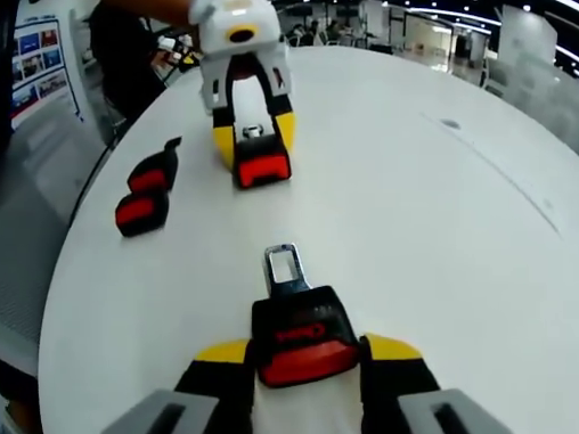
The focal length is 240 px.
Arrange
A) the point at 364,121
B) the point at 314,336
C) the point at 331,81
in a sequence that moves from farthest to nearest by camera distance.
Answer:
the point at 331,81
the point at 364,121
the point at 314,336

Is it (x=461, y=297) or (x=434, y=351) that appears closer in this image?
(x=434, y=351)

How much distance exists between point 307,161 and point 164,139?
0.866 ft

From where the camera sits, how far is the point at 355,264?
15.7 cm

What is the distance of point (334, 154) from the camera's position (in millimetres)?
258

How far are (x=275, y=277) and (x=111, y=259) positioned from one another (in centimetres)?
16.2

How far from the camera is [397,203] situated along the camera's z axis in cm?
19.5

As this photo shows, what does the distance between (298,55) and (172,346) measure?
1.230 m

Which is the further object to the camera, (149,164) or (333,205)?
(149,164)

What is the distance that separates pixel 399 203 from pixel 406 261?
0.062 m

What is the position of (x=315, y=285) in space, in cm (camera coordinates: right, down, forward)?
(1.6, 4.4, 14.9)

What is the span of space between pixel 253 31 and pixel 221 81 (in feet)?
0.208

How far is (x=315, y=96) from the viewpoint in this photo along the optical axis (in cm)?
42.4

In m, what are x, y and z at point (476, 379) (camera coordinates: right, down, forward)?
(0.112, 0.096, 0.085)

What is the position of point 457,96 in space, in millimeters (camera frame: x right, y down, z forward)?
(451, -342, 477)

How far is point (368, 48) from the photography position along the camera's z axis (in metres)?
4.137

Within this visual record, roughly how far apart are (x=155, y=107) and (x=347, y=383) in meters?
0.751

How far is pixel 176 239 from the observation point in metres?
0.188

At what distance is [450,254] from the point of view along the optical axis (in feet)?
0.498

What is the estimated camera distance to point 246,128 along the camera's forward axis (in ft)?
1.018

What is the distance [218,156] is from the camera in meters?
0.280

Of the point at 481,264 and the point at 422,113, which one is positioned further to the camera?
the point at 422,113

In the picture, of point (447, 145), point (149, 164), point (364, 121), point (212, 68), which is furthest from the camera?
point (364, 121)
